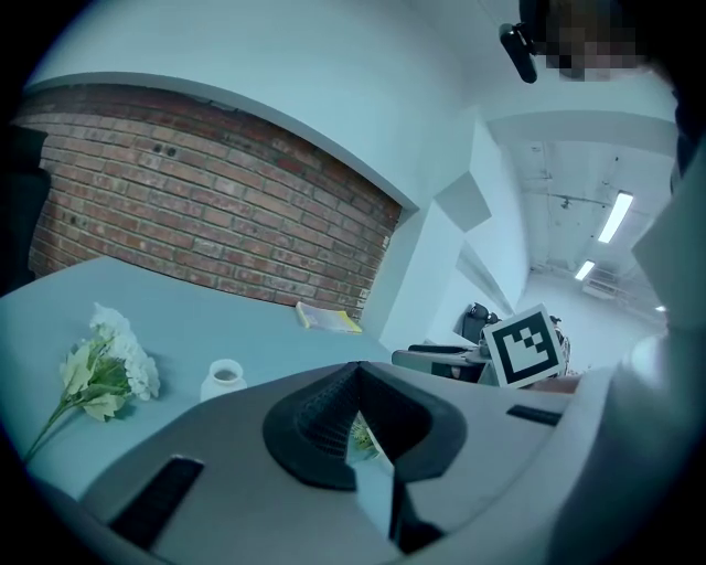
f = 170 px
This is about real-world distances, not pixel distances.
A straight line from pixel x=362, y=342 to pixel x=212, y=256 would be 67 cm long.
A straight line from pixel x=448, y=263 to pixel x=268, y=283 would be 96 cm long.
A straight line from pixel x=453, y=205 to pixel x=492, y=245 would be 101 cm long.
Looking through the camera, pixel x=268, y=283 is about 65 cm away.
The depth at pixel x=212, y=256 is 51 cm.
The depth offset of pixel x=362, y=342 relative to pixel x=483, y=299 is -137 cm.
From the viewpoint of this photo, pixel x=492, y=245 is 135 cm away.
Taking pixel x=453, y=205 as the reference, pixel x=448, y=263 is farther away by 15 cm.
